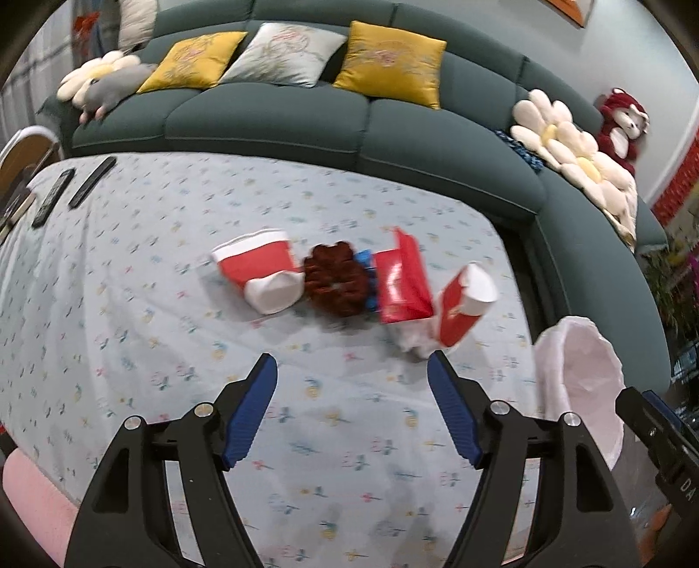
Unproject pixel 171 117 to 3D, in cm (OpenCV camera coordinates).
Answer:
(-61.9, -57.3, 64.1)

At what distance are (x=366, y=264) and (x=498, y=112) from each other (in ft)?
4.09

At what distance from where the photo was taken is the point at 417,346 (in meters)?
0.25

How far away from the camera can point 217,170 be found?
1.250ft

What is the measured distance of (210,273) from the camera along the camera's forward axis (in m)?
0.27

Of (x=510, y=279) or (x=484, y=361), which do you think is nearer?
(x=484, y=361)

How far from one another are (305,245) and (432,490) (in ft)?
0.99

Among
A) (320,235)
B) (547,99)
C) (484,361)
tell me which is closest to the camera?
(484,361)

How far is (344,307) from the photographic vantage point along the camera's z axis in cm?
25.9

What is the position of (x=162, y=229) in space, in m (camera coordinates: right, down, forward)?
(-0.254, -0.073, 0.293)

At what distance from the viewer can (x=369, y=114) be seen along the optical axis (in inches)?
30.52

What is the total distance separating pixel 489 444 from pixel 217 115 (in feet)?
3.12

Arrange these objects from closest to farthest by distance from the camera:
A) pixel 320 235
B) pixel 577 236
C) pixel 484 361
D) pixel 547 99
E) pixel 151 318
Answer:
pixel 151 318 < pixel 484 361 < pixel 320 235 < pixel 577 236 < pixel 547 99

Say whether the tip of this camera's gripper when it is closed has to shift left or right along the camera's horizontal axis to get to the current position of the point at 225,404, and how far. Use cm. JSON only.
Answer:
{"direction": "left", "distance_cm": 4.2}

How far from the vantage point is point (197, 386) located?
0.666 feet

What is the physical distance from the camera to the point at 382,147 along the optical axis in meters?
0.71

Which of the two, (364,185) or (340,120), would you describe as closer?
(364,185)

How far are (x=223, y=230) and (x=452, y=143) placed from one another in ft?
2.49

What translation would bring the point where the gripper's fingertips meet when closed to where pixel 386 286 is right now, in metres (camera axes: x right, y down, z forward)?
(0.033, -0.032, 0.120)

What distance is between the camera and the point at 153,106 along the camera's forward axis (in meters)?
0.64

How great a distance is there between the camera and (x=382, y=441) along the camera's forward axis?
0.21 m

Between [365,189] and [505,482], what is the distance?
417 mm

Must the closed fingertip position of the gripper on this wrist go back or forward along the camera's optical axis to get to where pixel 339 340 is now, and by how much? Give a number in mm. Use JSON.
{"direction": "forward", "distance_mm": 130}

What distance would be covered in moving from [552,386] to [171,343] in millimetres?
427

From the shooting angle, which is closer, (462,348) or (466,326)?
(466,326)

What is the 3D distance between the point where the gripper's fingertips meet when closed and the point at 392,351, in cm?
14.3

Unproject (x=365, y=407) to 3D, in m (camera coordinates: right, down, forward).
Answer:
(0.013, 0.113, 0.226)
